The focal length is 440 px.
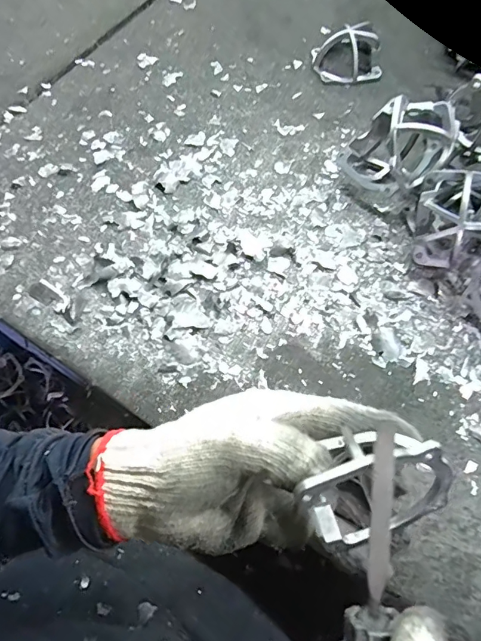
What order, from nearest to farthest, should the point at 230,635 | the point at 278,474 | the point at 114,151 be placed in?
the point at 278,474 < the point at 230,635 < the point at 114,151

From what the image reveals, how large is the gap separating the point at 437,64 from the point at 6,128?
0.540 m

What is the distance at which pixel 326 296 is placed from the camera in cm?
40.9

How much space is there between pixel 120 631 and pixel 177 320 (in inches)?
10.05

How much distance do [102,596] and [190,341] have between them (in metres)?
0.224

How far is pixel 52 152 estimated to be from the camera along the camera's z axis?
1.715ft

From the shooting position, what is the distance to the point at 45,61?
0.594 meters

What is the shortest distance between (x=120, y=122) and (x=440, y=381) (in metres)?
0.461

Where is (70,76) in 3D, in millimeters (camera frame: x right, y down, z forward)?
(-225, -322, 583)

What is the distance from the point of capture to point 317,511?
0.851 feet

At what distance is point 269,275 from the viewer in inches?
16.74

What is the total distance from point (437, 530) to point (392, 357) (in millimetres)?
134

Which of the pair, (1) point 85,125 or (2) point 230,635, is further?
(1) point 85,125

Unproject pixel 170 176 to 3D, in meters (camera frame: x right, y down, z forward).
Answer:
(-0.078, -0.159, 0.489)

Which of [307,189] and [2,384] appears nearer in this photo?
[307,189]

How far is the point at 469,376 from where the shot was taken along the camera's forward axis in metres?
0.369

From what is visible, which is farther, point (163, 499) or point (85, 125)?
point (85, 125)

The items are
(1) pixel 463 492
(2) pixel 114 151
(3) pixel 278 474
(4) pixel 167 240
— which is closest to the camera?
(3) pixel 278 474

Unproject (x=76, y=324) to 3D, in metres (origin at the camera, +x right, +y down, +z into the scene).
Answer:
(-0.153, 0.004, 0.413)

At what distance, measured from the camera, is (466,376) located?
369mm

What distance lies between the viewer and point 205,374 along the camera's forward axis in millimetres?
383

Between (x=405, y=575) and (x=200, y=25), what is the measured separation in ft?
2.279

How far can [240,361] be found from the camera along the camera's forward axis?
0.387 m
